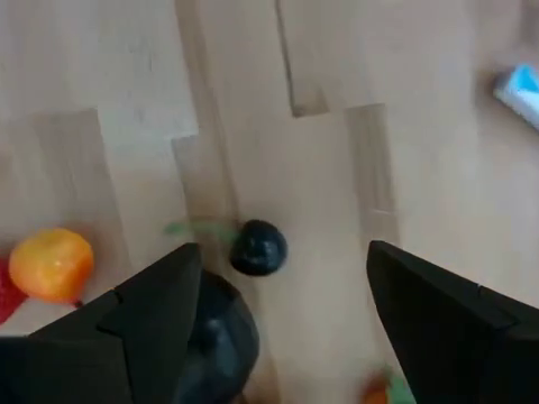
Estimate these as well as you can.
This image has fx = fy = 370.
(1) Sorting the small dark berry at pixel [257, 247] and the larger dark fruit at pixel [220, 338] by pixel row counted from the top, largest first, which ends up first in the list: the larger dark fruit at pixel [220, 338] or the small dark berry at pixel [257, 247]?
[1] the larger dark fruit
[2] the small dark berry
Solution: [1]
(2) Starting a slow downward pan at the top of the picture, which would a viewer see before the other: the larger dark fruit at pixel [220, 338] or the small dark berry at pixel [257, 247]?
[1] the small dark berry
[2] the larger dark fruit
Solution: [1]
